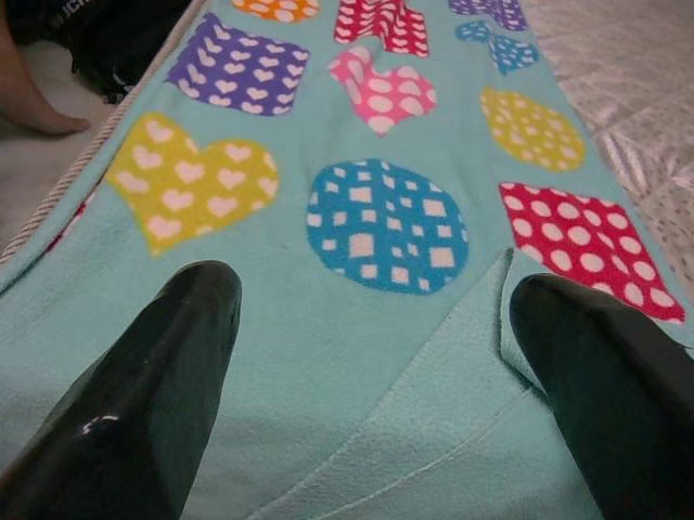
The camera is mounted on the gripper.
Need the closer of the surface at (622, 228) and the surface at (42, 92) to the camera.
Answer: The surface at (622, 228).
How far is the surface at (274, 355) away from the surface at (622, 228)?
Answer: 34.8 cm.
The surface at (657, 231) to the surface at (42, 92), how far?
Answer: 112.0 cm.
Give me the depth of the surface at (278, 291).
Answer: 27.9 cm.
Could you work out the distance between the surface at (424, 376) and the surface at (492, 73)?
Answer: 44.2 cm.
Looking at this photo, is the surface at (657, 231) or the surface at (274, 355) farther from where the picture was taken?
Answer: The surface at (657, 231).
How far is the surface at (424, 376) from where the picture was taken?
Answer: 26.0 cm.
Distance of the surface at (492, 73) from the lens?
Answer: 55.2 cm.
